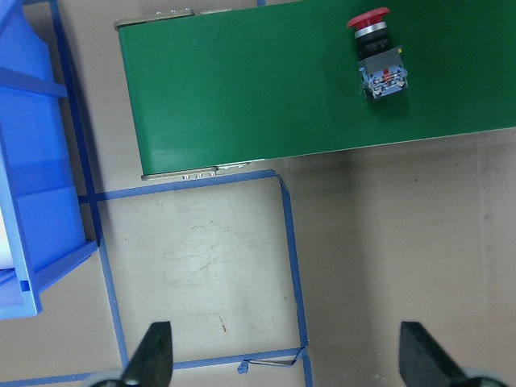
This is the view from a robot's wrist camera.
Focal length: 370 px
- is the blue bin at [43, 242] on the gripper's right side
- no
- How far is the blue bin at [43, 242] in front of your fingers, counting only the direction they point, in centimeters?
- 21.7 cm
